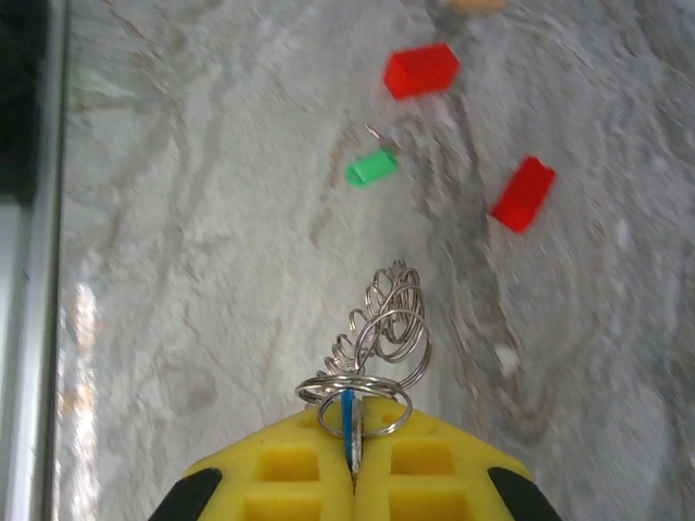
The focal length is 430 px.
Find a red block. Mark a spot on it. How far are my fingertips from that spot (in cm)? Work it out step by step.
Where the fingertips would meet: at (353, 421), depth ≈ 9.3 cm
Red block: at (418, 71), depth ≈ 36.4 cm
Forward = object depth − fingertip depth = 36.4 − 9.3 = 27.1 cm
Right of the fingertips ≈ 5.9 cm
Down from the fingertips ≈ -19.9 cm
Distance = √(forward² + right² + down²) = √(27.1² + 5.9² + (-19.9)²) = 34.1 cm
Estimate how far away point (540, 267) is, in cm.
34.7
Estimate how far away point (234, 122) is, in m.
0.34
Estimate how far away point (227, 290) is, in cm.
28.6
